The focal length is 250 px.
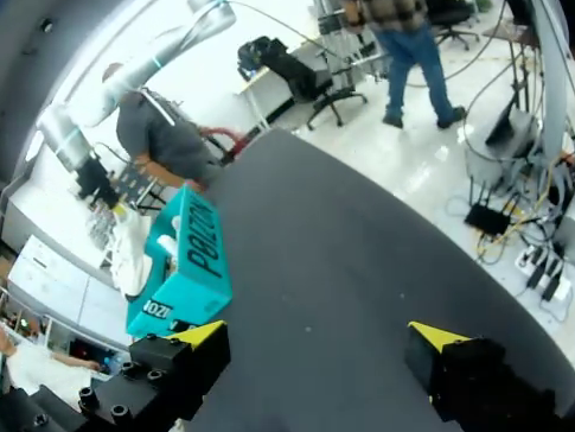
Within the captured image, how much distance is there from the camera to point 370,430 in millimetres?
231

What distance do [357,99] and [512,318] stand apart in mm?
2579

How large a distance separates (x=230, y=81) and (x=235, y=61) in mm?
273

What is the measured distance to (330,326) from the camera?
1.215 ft

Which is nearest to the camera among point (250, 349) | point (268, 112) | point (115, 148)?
point (250, 349)

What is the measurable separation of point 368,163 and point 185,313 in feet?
5.101

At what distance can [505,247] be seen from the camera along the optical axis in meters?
0.717

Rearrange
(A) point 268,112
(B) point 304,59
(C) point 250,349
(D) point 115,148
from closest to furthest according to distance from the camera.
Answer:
(C) point 250,349 < (D) point 115,148 < (B) point 304,59 < (A) point 268,112

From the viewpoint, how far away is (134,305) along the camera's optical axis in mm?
589

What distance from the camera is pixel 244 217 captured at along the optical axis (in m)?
0.723

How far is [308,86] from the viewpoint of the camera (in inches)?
77.64

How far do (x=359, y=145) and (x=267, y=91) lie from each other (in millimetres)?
1771

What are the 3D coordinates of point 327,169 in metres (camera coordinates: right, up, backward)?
(0.099, 0.118, -0.614)

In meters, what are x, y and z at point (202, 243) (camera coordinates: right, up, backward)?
(-0.220, -0.069, -0.615)

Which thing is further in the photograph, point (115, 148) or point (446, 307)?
point (115, 148)

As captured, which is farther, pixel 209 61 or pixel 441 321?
pixel 209 61

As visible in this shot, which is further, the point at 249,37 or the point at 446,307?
the point at 249,37

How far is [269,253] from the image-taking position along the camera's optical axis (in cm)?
56.4

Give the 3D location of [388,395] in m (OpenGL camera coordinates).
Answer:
(0.127, -0.240, -0.251)

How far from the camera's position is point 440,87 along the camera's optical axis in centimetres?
121.8

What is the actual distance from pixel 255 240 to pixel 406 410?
0.499 metres

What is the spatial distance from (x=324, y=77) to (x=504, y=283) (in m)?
2.131

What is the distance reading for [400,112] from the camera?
1616 millimetres
